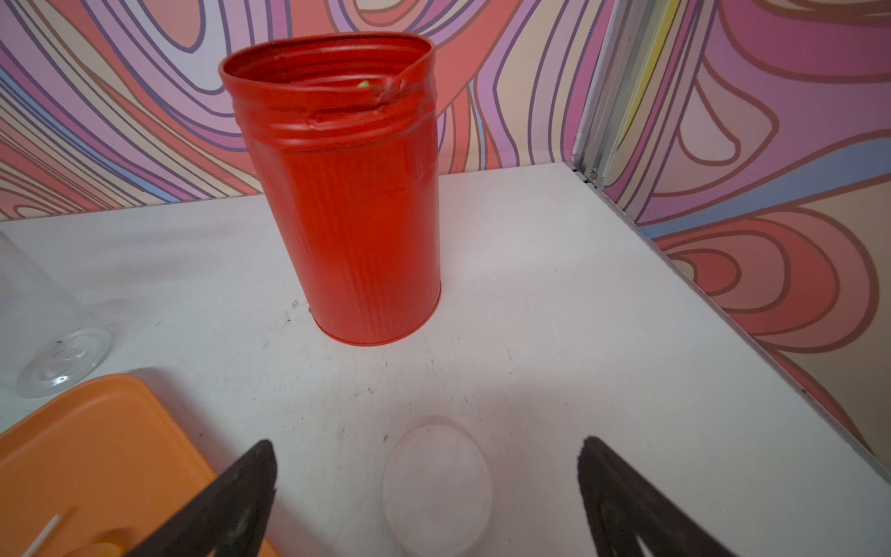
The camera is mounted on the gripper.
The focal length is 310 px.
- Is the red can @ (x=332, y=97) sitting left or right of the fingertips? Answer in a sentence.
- The side of the gripper that the red can @ (x=332, y=97) is on is the left.
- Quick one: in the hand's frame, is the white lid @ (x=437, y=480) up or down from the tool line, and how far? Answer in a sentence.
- In the gripper frame, the vertical correction needed to align with the white lid @ (x=437, y=480) is 6.2 cm down.
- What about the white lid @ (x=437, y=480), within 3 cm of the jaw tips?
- no
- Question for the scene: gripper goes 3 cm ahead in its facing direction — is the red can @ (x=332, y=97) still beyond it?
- yes
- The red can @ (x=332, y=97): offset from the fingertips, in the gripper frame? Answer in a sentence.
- In the end effector's own frame, reaching the red can @ (x=332, y=97) takes a move of 3.9 cm left, 9.2 cm up and 7.4 cm forward.
